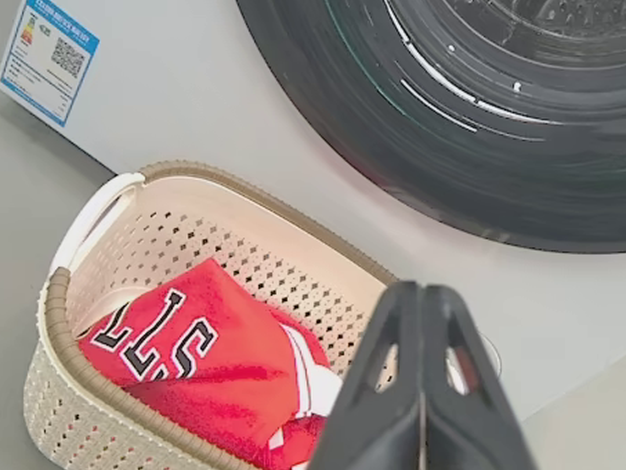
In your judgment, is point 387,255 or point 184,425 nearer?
point 184,425

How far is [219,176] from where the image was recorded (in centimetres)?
50.4

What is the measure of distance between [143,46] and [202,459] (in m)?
0.318

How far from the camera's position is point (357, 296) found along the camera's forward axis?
53.4cm

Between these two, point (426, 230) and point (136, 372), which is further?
point (426, 230)

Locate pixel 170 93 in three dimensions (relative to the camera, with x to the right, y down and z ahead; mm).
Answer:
(-107, -110, 549)

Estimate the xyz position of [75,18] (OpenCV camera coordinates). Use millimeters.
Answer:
(-178, -165, 550)

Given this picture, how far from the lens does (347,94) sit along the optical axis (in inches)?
18.69

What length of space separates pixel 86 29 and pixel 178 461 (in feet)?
1.125

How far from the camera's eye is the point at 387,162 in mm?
485

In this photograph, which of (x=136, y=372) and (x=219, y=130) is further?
(x=219, y=130)

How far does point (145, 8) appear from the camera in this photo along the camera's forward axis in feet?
1.718

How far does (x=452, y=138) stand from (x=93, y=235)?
23.9cm

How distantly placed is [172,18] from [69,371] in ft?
0.913

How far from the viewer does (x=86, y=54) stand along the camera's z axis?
1.846 ft

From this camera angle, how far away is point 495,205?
0.464 metres

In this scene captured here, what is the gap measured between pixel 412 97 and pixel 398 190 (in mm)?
70

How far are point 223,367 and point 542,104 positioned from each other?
277 mm

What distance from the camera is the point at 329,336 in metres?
0.550

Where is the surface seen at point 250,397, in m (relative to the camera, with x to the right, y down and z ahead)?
(-0.036, 0.101, 0.430)

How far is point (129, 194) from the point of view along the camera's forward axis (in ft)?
1.542
